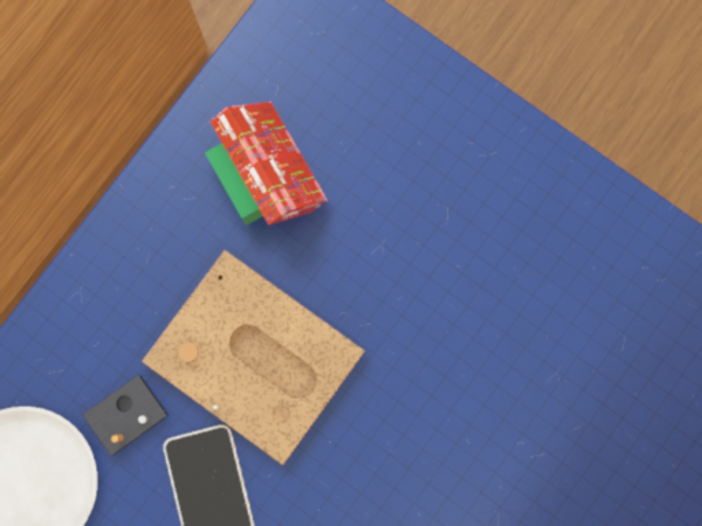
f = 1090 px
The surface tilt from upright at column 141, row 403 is 90 degrees.
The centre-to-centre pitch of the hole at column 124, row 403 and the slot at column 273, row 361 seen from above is 159 mm.
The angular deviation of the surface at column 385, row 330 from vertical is 90 degrees.
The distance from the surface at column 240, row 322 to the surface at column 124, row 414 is 152 mm.
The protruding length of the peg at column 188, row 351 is 7 mm.
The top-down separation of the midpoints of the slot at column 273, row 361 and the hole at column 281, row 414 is 55 mm.
